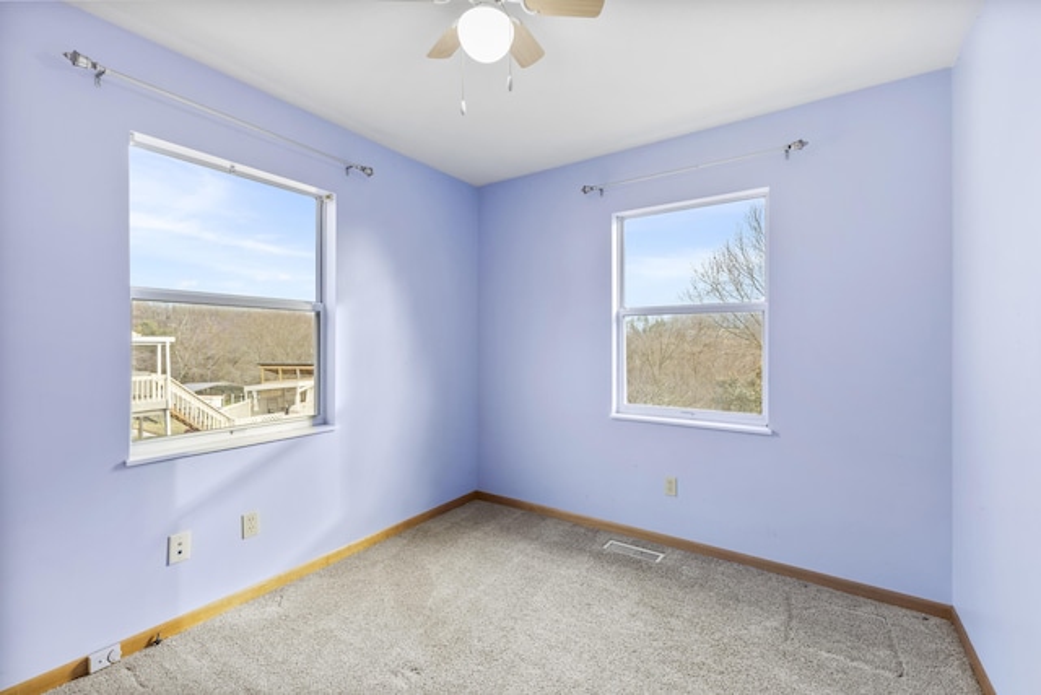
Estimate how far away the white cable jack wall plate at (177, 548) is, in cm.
204.3
